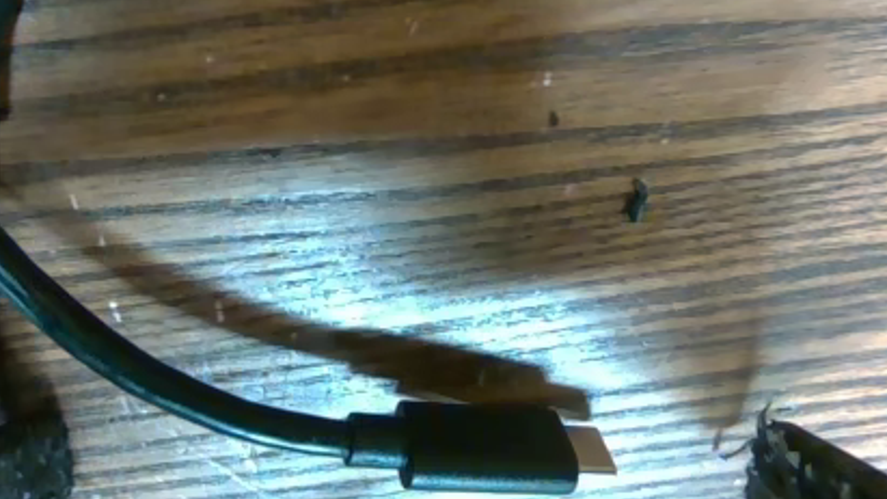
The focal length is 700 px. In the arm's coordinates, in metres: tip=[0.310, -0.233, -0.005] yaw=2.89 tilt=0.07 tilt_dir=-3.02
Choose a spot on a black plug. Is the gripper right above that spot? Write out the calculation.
Black plug: pixel (478, 448)
Going straight down, the gripper lands at: (410, 452)
Gap right in the image ≈ 0.009 m
Gap up in the image ≈ 0.005 m
Image right, in the arm's axes = (cos(yaw), sin(yaw)) = (cos(2.89), sin(2.89)) = (-0.969, 0.249)
Image up, in the arm's axes = (-sin(yaw), cos(yaw)) = (-0.249, -0.969)
Move = gap right × image right + gap up × image up = 0.009 × (-0.969, 0.249) + 0.005 × (-0.249, -0.969) = (-0.010, -0.003) m
Target = tip + move = (0.310, -0.233) + (-0.010, -0.003) = (0.300, -0.236) m
Length of the move = √((-0.010)² + (-0.003)²) = 0.010 m
Lined up (within 0.02 m)? 0.010 < 0.02, so yes
